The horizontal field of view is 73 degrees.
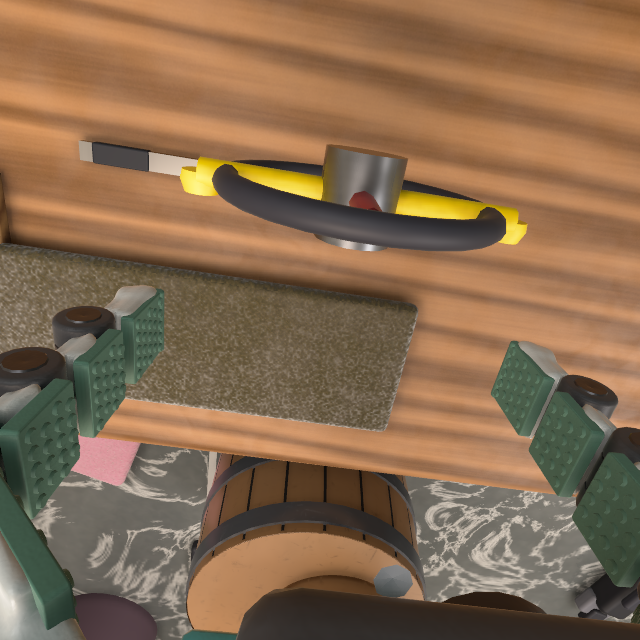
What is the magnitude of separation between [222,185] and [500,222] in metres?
0.154

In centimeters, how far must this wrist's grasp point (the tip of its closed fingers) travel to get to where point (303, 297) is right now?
30.1

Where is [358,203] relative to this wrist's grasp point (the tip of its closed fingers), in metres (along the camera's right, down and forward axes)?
(0.015, -0.069, 0.077)

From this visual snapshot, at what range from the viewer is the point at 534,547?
1.663 m

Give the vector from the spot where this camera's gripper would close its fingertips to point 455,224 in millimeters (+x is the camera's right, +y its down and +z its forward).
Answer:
(60, -54, 61)

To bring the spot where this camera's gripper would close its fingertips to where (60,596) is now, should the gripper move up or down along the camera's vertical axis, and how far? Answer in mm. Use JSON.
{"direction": "down", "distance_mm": 27}

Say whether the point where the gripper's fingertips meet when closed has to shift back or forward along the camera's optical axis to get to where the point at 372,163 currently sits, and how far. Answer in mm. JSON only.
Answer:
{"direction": "forward", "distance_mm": 100}

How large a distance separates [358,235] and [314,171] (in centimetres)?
16.4

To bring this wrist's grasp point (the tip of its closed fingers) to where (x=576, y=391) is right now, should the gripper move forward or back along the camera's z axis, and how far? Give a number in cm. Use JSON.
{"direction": "back", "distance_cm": 2.9}

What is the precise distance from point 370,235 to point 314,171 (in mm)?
166

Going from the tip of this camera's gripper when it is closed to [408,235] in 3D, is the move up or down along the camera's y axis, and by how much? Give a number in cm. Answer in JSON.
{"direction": "up", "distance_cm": 4.7}

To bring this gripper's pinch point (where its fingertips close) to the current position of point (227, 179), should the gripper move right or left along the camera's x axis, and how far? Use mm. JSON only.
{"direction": "left", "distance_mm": 55}

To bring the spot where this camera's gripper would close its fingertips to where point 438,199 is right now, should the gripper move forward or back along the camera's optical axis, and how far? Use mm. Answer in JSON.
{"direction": "forward", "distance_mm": 128}

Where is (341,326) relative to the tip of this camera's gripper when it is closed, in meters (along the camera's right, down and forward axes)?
(0.017, -0.001, 0.312)

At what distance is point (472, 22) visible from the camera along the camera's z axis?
1.201 feet

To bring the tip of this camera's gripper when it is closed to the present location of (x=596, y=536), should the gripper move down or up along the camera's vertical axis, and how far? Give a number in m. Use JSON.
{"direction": "down", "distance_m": 0.041}

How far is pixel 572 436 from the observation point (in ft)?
0.366

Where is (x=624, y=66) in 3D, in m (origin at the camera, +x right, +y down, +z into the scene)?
(0.266, -0.221, 0.379)

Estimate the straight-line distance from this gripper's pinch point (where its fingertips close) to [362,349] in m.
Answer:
0.327

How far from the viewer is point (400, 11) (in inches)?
14.30
